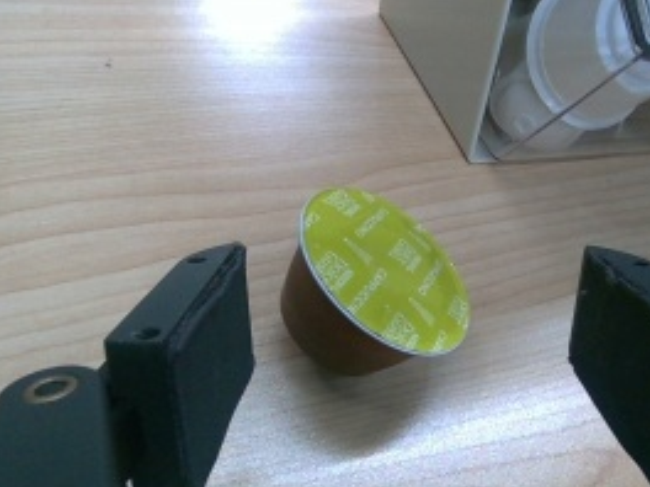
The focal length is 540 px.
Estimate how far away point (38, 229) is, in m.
0.167
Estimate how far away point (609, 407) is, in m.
0.097
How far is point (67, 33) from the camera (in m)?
0.228
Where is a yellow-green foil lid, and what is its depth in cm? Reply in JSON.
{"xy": [385, 271], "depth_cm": 13.6}
